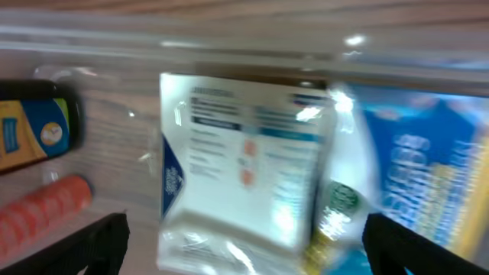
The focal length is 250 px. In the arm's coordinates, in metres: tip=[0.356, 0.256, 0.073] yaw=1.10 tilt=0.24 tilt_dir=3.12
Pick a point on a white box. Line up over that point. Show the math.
White box: pixel (244, 168)
Spot straight below the gripper: (248, 193)
Error right in the image: about -0.001 m
Error up in the image: about 0.013 m
Image right, in the arm's axes = (cos(yaw), sin(yaw)) = (cos(1.10), sin(1.10)) = (0.454, 0.891)
Image up, in the arm's axes = (-sin(yaw), cos(yaw)) = (-0.891, 0.454)
Move = error right * image right + error up * image up = -0.001 * (0.454, 0.891) + 0.013 * (-0.891, 0.454) = (-0.012, 0.005) m
Goal = tip + move = (0.356, 0.256) + (-0.012, 0.005) = (0.344, 0.261) m
Distance to move = sqrt((-0.012)^2 + 0.005^2) = 0.013 m
Already lined up (within 0.02 m)? 0.013 < 0.02, so yes
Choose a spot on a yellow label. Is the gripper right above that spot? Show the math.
Yellow label: pixel (27, 130)
Spot straight below the gripper: (248, 193)
Error right in the image: about -0.135 m
Error up in the image: about 0.025 m
Image right, in the arm's axes = (cos(yaw), sin(yaw)) = (cos(1.10), sin(1.10)) = (0.454, 0.891)
Image up, in the arm's axes = (-sin(yaw), cos(yaw)) = (-0.891, 0.454)
Move = error right * image right + error up * image up = -0.135 * (0.454, 0.891) + 0.025 * (-0.891, 0.454) = (-0.084, -0.109) m
Goal = tip + move = (0.356, 0.256) + (-0.084, -0.109) = (0.272, 0.147) m
Distance to move = sqrt((-0.084)^2 + (-0.109)^2) = 0.138 m
Lined up (within 0.02 m)? 0.138 >= 0.02, so no
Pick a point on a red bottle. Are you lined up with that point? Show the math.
Red bottle: pixel (46, 210)
Spot straight below the gripper: (248, 193)
Error right in the image: about -0.129 m
Error up in the image: about -0.026 m
Image right, in the arm's axes = (cos(yaw), sin(yaw)) = (cos(1.10), sin(1.10)) = (0.454, 0.891)
Image up, in the arm's axes = (-sin(yaw), cos(yaw)) = (-0.891, 0.454)
Move = error right * image right + error up * image up = -0.129 * (0.454, 0.891) + (-0.026) * (-0.891, 0.454) = (-0.035, -0.127) m
Goal = tip + move = (0.356, 0.256) + (-0.035, -0.127) = (0.321, 0.129) m
Distance to move = sqrt((-0.035)^2 + (-0.127)^2) = 0.132 m
Lined up (within 0.02 m)? 0.132 >= 0.02, so no
